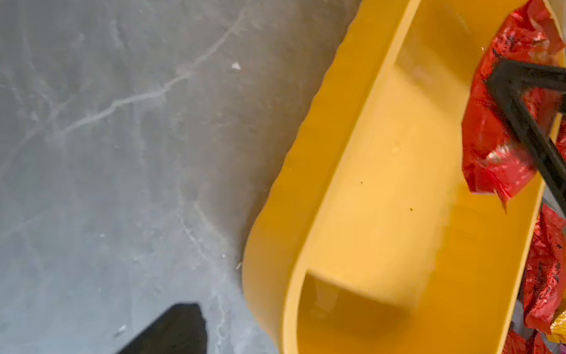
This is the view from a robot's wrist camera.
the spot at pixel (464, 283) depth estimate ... 27.5cm
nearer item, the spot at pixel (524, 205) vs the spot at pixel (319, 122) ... The spot at pixel (319, 122)
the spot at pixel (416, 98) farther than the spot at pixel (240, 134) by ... 5.2cm
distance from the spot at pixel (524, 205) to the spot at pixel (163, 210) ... 21.2cm
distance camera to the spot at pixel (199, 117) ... 21.1cm
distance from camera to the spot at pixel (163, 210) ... 21.2cm
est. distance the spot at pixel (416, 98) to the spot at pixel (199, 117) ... 14.2cm
